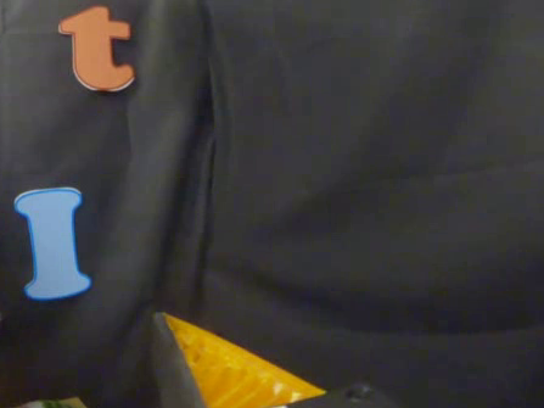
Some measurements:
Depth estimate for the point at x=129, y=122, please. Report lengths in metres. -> approximately 0.861 metres
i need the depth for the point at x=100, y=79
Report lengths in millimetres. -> approximately 820 millimetres
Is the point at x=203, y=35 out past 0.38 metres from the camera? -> yes
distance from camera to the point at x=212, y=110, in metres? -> approximately 0.943 metres
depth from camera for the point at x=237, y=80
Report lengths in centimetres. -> approximately 88.7 centimetres
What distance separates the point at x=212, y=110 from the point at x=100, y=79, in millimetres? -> approximately 284 millimetres
